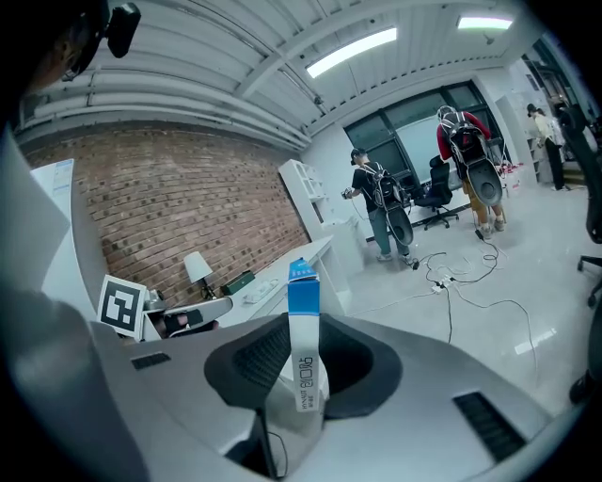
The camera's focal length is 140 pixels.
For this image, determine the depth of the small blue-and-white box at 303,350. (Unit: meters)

0.10 meters

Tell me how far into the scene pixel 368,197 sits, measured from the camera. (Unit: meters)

1.72 meters

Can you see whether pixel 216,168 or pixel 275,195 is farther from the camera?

Pixel 275,195

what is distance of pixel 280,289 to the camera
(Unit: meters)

0.73 meters

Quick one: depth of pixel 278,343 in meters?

0.09 meters

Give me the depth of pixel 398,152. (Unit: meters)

2.61 meters

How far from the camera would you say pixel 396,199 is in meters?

1.52 meters

